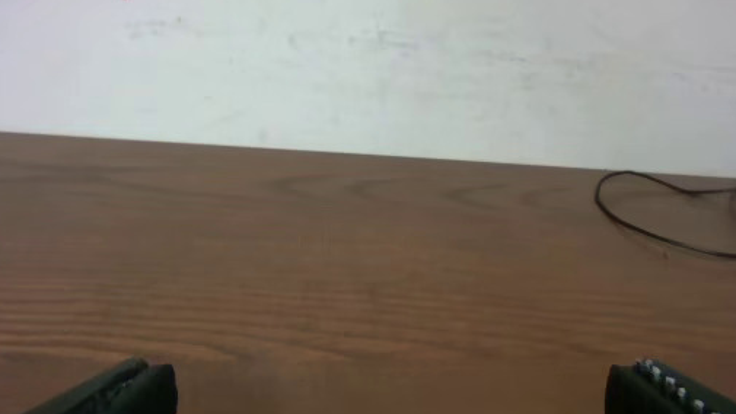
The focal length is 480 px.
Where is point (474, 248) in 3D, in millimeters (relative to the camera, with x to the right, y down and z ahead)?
(103, 40, 453)

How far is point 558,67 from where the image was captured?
23.07 inches

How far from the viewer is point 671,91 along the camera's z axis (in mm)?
609

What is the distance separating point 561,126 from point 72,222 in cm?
56.9

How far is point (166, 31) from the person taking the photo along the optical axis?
539mm

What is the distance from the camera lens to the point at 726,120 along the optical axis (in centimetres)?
63.5

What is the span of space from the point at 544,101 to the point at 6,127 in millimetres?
655

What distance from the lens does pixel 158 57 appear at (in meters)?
0.551

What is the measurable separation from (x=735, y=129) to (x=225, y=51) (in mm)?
694

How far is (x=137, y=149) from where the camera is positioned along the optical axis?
1.885ft

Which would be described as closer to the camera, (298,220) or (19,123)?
(298,220)

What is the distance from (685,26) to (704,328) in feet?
1.307

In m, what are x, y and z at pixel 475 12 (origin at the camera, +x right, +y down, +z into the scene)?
(0.126, -0.226, 0.550)

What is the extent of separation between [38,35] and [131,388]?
58.8cm

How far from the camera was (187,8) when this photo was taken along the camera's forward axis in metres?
0.530

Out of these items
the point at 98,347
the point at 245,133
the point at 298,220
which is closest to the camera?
the point at 98,347

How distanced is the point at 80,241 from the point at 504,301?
1.179ft

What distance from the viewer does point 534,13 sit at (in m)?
0.555

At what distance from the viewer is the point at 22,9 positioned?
0.521 m

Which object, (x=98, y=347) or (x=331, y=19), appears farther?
(x=331, y=19)

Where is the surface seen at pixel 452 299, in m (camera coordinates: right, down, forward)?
(0.070, 0.076, 0.384)

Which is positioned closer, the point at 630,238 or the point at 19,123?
the point at 630,238

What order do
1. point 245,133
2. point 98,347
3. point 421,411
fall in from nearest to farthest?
point 421,411
point 98,347
point 245,133
